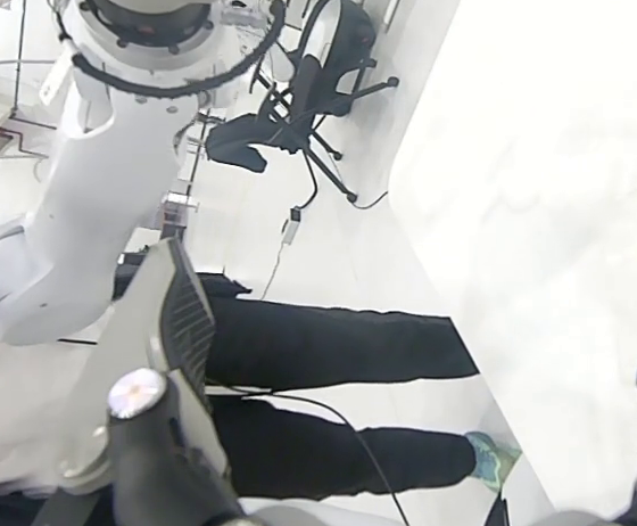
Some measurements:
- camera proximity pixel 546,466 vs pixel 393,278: pixel 546,466
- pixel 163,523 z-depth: 0.07 m
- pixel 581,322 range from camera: 0.29 m
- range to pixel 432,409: 1.64 m
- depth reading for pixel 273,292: 4.09 m
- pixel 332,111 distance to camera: 2.85 m
